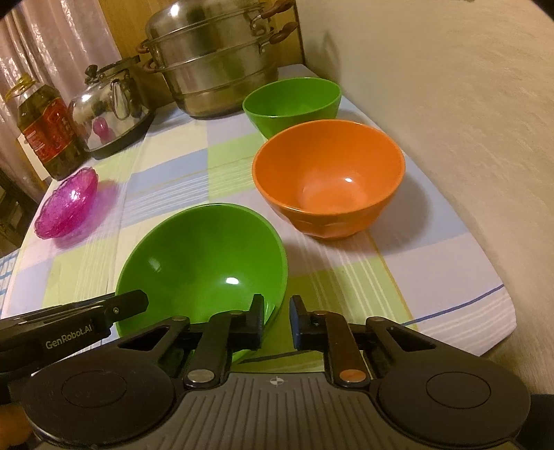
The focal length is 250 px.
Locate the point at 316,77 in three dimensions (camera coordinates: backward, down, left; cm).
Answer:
(-57.2, -42.4, -11.1)

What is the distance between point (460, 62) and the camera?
16.4 cm

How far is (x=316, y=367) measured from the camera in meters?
0.21

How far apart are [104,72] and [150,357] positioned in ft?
2.26

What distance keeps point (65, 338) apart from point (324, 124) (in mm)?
320

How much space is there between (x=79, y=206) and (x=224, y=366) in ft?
1.70

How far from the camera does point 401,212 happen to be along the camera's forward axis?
0.931ft

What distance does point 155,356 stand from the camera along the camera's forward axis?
61mm

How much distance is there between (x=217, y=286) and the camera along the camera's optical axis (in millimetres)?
227

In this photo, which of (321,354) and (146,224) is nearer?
(321,354)

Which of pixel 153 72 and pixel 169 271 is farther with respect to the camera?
pixel 153 72

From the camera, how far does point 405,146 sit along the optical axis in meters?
0.34

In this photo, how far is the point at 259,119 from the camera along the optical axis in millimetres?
332

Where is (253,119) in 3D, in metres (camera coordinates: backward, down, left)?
(-0.343, -0.172, 0.029)

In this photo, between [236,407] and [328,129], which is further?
[328,129]

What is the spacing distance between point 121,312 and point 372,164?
28.6cm

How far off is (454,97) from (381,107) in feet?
0.60

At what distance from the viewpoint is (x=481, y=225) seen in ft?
0.74

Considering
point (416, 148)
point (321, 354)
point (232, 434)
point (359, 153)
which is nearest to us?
point (232, 434)

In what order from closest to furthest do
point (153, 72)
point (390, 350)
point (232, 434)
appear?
point (232, 434) < point (390, 350) < point (153, 72)

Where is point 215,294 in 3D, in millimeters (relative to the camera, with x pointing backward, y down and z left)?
(-223, 49, 52)

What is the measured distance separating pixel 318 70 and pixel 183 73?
1.209 ft

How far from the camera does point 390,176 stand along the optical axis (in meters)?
0.24
